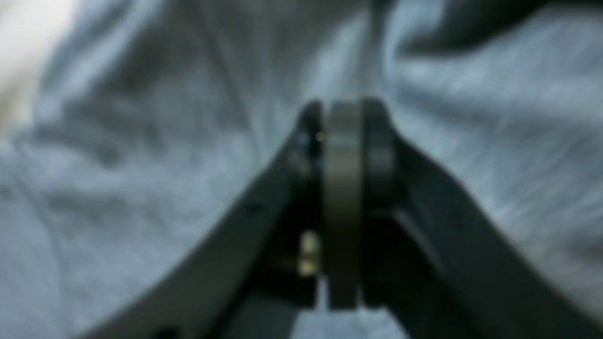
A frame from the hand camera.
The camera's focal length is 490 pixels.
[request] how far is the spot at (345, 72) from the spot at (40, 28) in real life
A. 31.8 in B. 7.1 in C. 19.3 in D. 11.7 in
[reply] B. 7.1 in
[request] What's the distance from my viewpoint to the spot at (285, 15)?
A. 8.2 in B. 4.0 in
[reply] A. 8.2 in
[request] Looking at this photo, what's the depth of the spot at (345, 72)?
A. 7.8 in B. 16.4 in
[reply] A. 7.8 in
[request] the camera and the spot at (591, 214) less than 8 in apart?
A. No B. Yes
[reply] B. Yes
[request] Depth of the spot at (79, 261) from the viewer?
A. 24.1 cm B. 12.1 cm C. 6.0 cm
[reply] A. 24.1 cm
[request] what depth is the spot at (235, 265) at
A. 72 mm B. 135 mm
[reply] A. 72 mm
